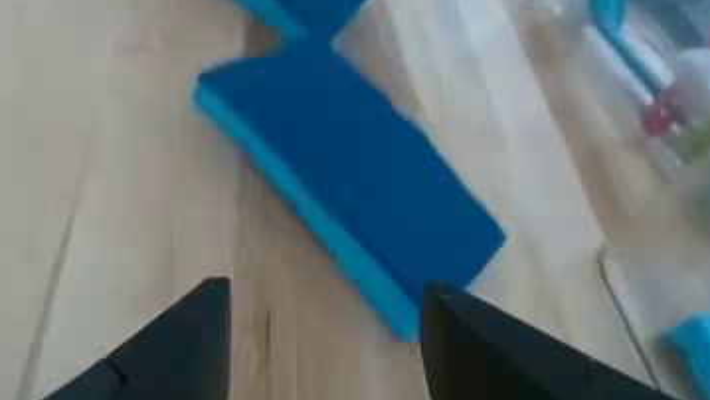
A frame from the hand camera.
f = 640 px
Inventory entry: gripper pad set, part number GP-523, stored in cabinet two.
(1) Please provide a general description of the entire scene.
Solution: A blue, sponge-like rectangular block with a darker top and a lighter side lies on a pale wooden surface, with part of a similar blue piece at the top edge. Two dark gripper fingers reach in from the bottom of the view. Along the right side there are clear, plastic-like items and small blue and red details.
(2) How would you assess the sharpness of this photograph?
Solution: The photograph is rather soft and blurry, with little fine detail visible.
(3) Measured from the camera, is the table sponges at (355, 175) farther than pixel (659, 54)? (Y/N)
Solution: N.
(4) What's the range from the camera to pixel (161, 329)?
Solution: I'd estimate 8.2 centimetres.
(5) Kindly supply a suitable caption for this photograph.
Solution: A robotic gripper approaches a blue, sponge-like block on a light wooden surface.
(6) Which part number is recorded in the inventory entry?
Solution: GP-523
